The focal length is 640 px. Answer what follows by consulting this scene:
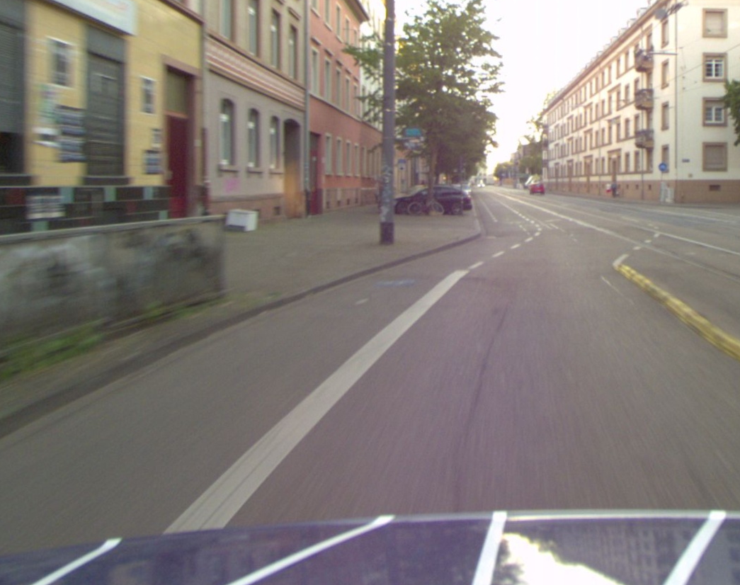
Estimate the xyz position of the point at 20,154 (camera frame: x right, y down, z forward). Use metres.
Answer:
(-4.85, -2.08, 10.30)

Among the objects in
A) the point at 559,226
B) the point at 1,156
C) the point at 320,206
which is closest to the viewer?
the point at 1,156

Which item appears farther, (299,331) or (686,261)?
(686,261)

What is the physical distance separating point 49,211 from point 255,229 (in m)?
7.80

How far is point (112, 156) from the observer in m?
12.6

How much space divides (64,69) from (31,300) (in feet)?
22.0

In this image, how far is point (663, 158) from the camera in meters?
44.9

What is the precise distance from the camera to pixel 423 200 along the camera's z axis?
3053 cm

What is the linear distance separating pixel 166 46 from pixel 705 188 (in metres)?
38.8

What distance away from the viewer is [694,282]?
9.37 meters

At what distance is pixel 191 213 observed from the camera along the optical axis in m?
16.2

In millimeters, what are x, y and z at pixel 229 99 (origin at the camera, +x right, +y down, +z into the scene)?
(-3577, -5212, 17787)

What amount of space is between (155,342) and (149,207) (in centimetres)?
728

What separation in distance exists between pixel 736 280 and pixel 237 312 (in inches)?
291

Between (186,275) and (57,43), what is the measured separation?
5.48 m

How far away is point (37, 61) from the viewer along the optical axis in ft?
34.2

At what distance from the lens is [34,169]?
34.8ft

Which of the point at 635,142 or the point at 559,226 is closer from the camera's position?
the point at 559,226

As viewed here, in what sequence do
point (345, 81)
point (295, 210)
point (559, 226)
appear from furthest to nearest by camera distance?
point (345, 81) > point (295, 210) > point (559, 226)

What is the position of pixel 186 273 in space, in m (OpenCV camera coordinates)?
(-1.91, -0.27, 7.75)

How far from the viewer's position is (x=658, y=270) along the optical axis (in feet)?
35.0

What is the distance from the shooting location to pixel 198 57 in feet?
51.6

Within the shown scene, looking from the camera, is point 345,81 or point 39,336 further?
point 345,81
